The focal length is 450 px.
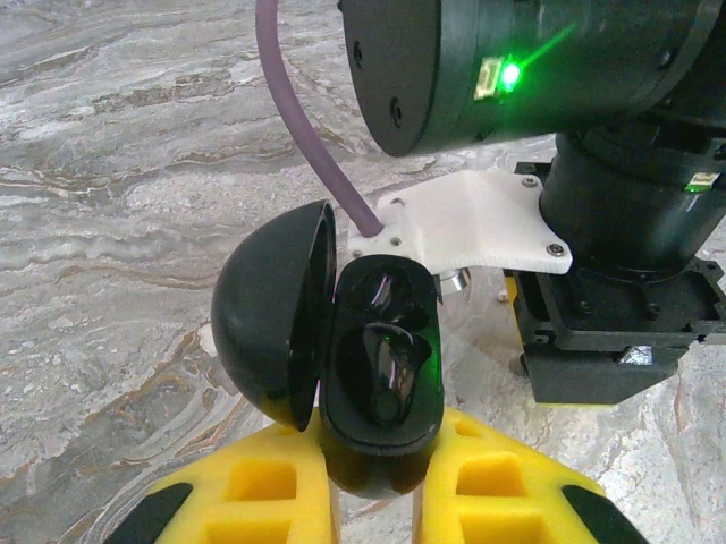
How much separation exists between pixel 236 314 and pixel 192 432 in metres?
0.15

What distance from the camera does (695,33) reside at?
8.9 centimetres

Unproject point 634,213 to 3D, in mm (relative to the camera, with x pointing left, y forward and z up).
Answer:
(-80, 128, 17)

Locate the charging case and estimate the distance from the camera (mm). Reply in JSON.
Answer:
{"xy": [380, 353], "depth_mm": 70}

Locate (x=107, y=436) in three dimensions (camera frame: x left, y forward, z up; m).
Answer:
(0.108, 0.188, -0.070)

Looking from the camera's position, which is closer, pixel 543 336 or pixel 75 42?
pixel 543 336

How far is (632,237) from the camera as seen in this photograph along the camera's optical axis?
0.13 meters

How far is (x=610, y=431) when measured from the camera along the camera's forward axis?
0.750 ft

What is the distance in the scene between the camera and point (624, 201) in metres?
0.13

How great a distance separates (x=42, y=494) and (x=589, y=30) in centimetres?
23.0

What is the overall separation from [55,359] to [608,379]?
0.24 metres

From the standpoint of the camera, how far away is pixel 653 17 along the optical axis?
0.09m

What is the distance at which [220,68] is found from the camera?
41.1 centimetres

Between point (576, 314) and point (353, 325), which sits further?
point (576, 314)

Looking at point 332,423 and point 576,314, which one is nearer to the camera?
point 332,423

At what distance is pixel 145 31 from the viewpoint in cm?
43.8

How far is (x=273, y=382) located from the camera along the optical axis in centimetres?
6.6

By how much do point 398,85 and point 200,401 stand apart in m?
0.17
